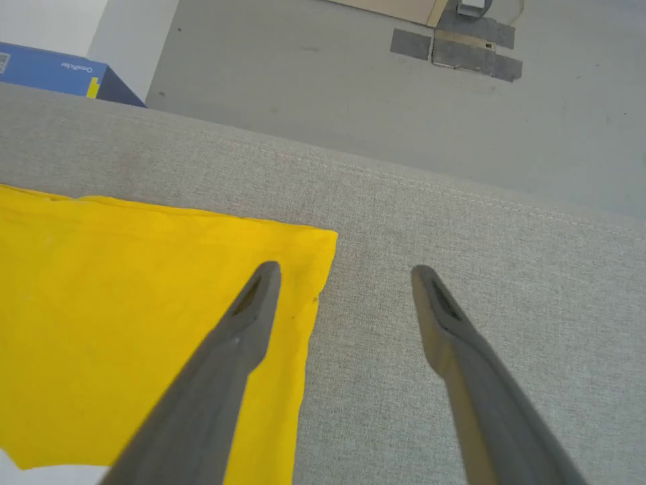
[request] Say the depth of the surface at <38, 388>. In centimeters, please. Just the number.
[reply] 16.9
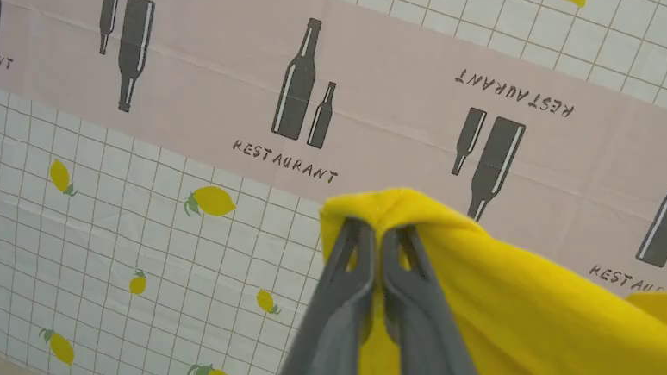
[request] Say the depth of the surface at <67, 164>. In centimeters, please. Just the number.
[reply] 73.9
